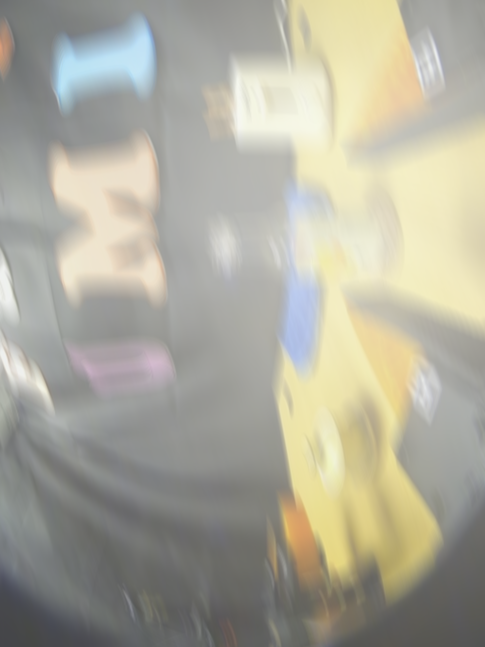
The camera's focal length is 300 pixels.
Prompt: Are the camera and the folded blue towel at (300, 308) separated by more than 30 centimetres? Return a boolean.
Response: True

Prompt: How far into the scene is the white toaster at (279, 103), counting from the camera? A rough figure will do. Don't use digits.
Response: Thirty-two centimetres

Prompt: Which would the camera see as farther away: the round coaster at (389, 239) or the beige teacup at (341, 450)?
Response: The beige teacup

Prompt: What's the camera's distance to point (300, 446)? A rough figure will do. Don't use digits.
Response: Sixty-seven centimetres

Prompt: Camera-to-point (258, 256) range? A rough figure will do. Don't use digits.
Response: Twenty-five centimetres

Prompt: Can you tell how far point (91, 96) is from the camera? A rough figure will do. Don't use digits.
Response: Forty-two centimetres

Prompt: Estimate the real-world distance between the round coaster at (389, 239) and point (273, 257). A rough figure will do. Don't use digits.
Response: Thirteen centimetres

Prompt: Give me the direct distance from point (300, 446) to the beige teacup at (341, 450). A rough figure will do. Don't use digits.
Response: Forty centimetres

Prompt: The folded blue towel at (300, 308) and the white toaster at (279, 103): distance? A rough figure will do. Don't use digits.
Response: Thirty-five centimetres

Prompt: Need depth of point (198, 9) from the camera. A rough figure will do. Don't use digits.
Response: Thirty-four centimetres

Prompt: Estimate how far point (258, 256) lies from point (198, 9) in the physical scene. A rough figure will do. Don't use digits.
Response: Fifty-eight centimetres

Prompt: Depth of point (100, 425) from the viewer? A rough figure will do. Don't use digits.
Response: One hundred four centimetres

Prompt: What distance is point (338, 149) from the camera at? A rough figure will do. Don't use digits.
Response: Thirty-five centimetres

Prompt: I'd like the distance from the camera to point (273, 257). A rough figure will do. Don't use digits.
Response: Twenty-four centimetres

